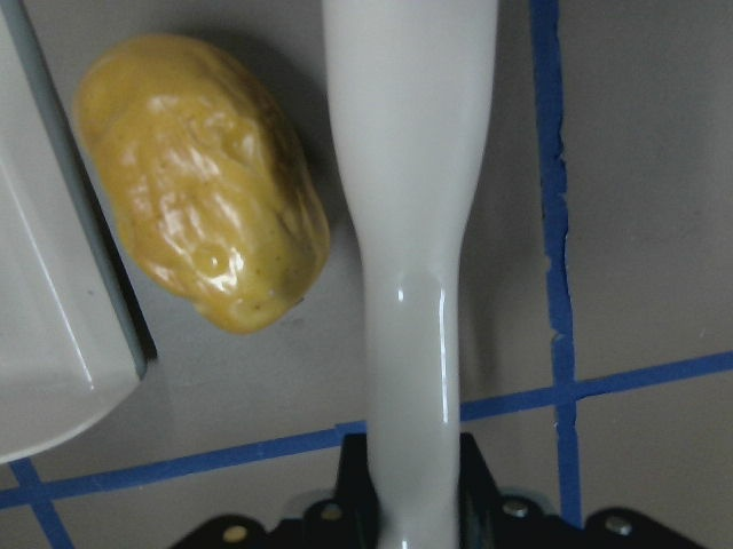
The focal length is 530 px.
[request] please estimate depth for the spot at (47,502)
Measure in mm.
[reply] 232
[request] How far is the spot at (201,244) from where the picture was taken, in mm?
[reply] 145
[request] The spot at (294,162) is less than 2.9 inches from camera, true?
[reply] No.
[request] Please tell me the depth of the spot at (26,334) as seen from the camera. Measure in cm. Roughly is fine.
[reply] 20
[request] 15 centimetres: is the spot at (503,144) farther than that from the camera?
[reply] Yes.
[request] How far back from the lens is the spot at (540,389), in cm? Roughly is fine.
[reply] 23
